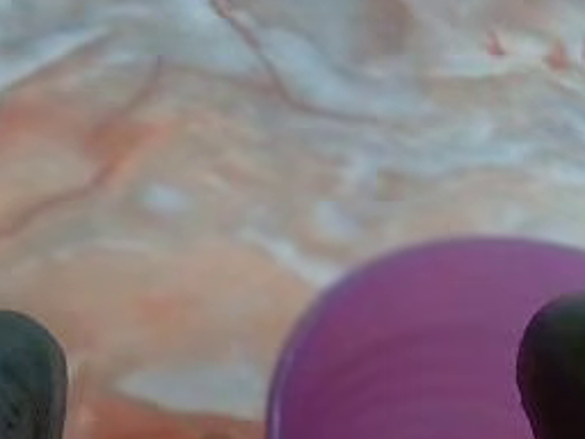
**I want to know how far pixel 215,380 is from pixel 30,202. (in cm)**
7.7 cm

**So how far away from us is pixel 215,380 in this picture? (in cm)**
21.0 cm

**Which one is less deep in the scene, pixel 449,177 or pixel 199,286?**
pixel 199,286

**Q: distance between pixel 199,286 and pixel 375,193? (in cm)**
6.7 cm

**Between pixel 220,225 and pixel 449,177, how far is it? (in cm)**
7.6 cm

